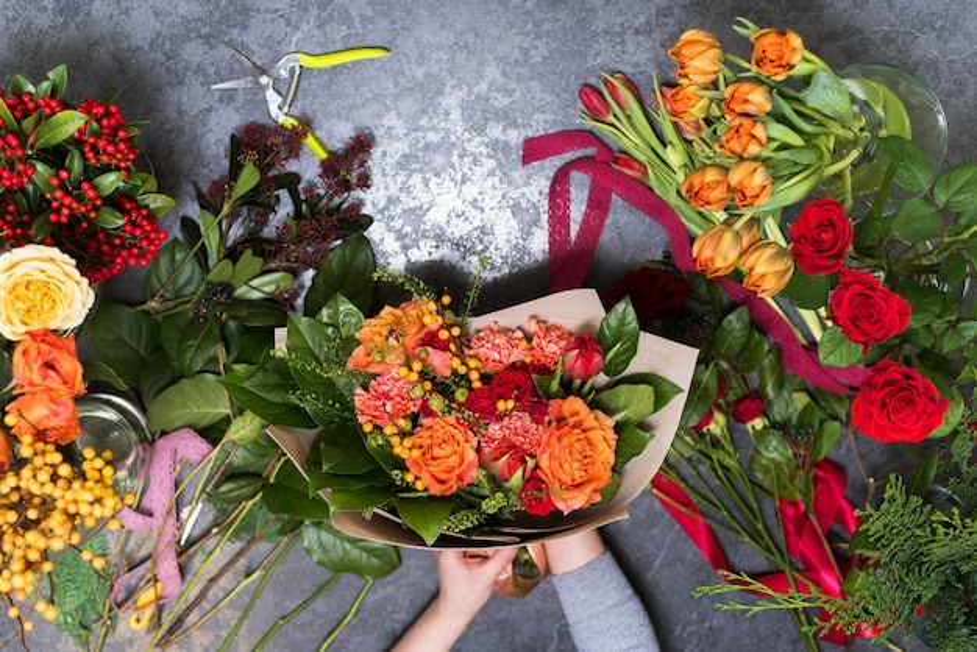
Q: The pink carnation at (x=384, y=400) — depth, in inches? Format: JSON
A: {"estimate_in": 46.8}
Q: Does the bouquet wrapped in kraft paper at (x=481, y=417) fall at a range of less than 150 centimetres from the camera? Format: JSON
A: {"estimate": true}
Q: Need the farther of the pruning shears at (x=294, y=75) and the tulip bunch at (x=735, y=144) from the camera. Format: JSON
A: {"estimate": "pruning shears"}
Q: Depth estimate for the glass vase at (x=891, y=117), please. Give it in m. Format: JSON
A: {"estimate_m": 1.421}
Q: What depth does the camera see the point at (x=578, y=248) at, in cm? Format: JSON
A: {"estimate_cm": 152.3}
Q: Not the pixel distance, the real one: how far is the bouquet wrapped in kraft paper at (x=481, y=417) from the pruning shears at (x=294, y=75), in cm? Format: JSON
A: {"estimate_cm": 50.8}
